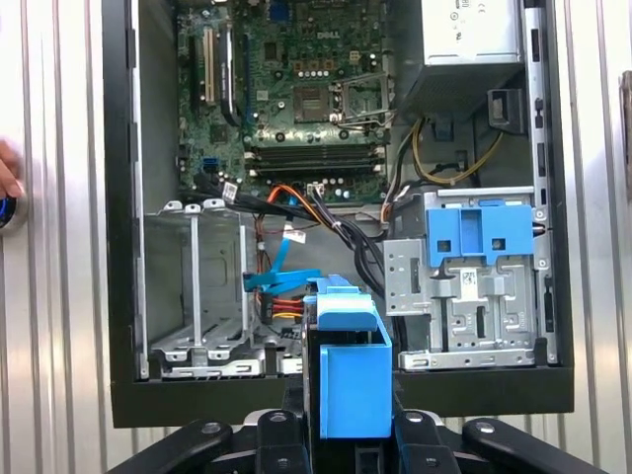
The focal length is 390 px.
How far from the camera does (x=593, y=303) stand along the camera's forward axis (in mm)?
472

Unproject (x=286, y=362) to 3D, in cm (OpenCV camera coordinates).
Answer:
(-2.1, 9.5, 30.5)

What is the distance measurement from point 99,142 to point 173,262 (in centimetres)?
18.6

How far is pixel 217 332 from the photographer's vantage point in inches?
14.82

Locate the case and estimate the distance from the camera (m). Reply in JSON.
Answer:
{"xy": [118, 246], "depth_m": 0.302}

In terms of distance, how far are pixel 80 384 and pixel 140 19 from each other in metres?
0.42

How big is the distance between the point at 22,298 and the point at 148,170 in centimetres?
27.2

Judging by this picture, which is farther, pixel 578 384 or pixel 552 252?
pixel 578 384

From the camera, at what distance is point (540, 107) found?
0.31m

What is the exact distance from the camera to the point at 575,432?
0.47 meters

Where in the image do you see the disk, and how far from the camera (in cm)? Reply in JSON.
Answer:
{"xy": [345, 364], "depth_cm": 11.2}

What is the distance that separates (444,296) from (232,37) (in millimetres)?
322

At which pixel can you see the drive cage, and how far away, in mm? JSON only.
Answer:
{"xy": [197, 286], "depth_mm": 321}

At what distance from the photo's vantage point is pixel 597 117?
47.7 centimetres

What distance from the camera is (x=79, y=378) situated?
18.74 inches

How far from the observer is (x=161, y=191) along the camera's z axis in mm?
399

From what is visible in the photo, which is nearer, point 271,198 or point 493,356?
point 493,356

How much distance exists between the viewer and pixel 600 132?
1.565 feet

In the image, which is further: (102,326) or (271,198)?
(102,326)

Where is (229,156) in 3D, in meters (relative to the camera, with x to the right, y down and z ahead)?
(-0.099, -0.100, 0.461)
